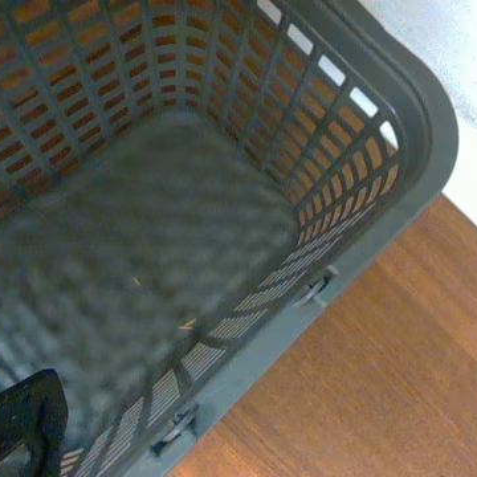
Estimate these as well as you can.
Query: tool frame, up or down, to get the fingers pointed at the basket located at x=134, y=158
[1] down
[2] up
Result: 1
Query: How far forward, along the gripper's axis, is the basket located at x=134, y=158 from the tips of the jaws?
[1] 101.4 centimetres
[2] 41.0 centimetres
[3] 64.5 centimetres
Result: 2
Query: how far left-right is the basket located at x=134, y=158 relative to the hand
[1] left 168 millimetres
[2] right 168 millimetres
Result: 1
